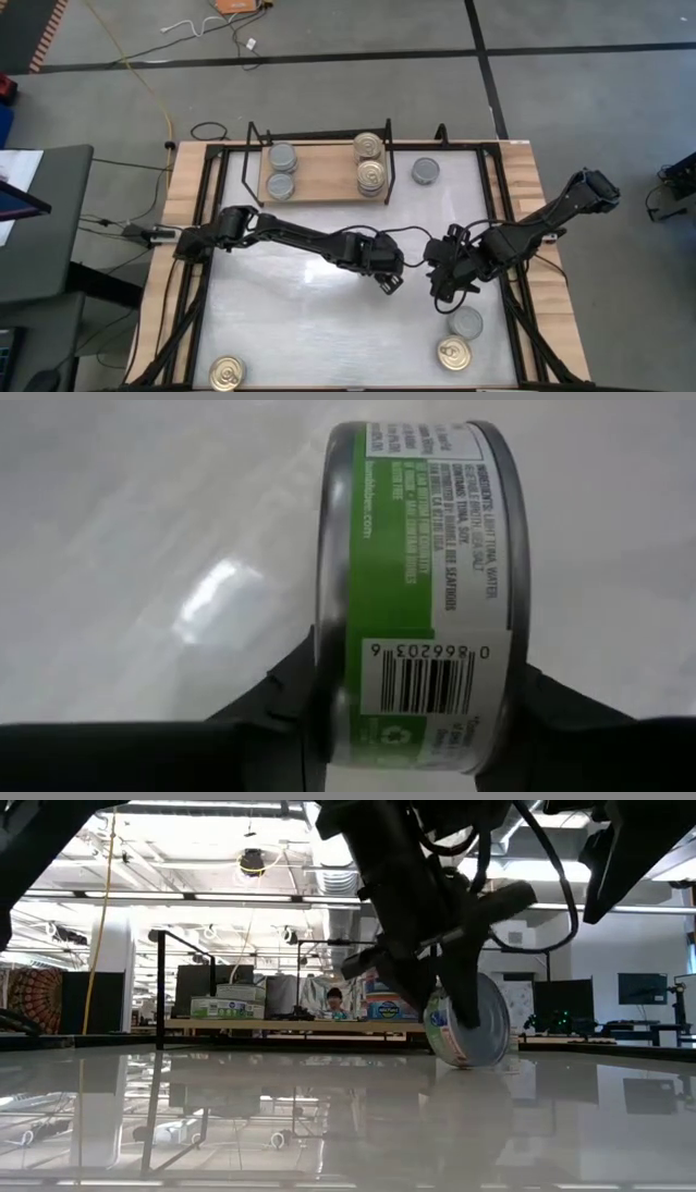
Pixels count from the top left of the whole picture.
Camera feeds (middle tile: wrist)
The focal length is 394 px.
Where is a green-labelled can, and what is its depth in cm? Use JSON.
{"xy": [422, 585], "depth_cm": 6.6}
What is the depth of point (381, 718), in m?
0.070
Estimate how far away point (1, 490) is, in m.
0.141
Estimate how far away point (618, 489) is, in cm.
16.9
